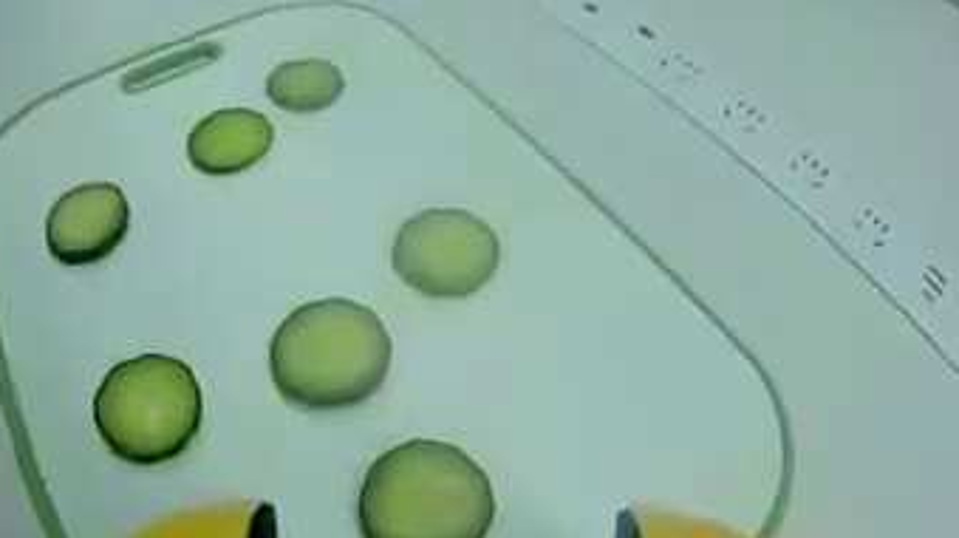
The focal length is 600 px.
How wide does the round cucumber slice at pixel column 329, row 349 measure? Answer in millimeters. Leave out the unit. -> 32
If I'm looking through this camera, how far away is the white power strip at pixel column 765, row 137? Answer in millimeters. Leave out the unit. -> 258
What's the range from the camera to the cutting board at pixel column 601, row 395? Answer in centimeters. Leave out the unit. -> 16.3
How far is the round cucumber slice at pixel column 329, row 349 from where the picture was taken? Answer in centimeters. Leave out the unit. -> 15.7
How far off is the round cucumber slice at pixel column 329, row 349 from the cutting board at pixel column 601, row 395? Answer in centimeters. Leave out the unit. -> 7.7
